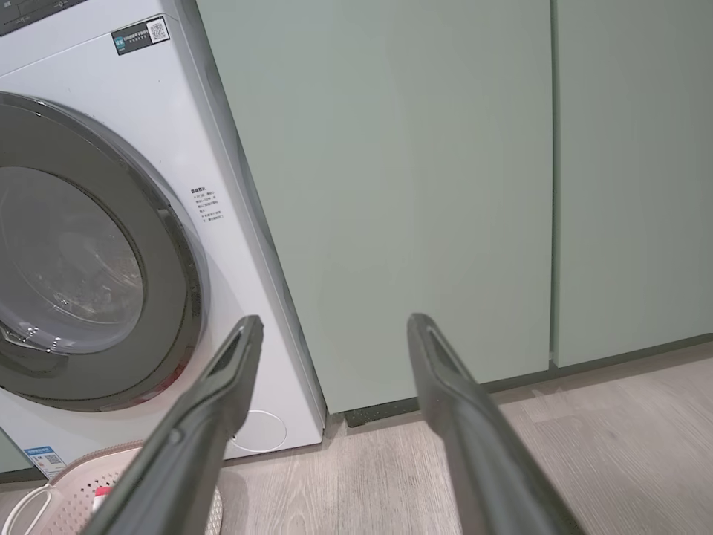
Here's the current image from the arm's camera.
Tell me which of the spot at pixel 682,317 and the spot at pixel 106,351 is more distant from the lens. Answer in a sentence.
Measured from the camera, the farther of the spot at pixel 682,317 and the spot at pixel 106,351 is the spot at pixel 682,317.
Tell me which of the spot at pixel 401,214 and the spot at pixel 192,100 is more distant from the lens. Answer in a sentence.
Measured from the camera, the farther of the spot at pixel 401,214 and the spot at pixel 192,100 is the spot at pixel 401,214.
Tell me which of the spot at pixel 601,383 and the spot at pixel 81,238 is more distant from the lens. Answer in a sentence.
Measured from the camera, the farther of the spot at pixel 601,383 and the spot at pixel 81,238 is the spot at pixel 601,383.
how far away is the spot at pixel 338,70 from the camera in this shot
Answer in a sentence.
From the lens, the spot at pixel 338,70 is about 0.484 m away.
Any idea how far the spot at pixel 192,100 is from the spot at pixel 401,214? Answer in a sentence.
The spot at pixel 192,100 and the spot at pixel 401,214 sit about 0.321 m from each other.
